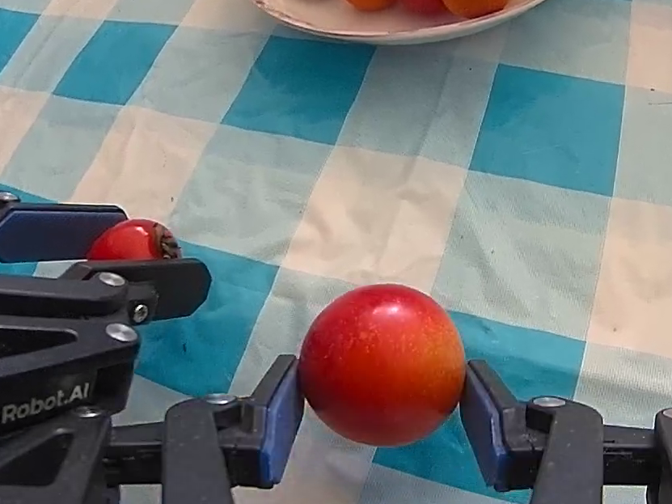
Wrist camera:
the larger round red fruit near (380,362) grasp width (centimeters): 3.6
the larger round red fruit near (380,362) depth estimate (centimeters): 12.2
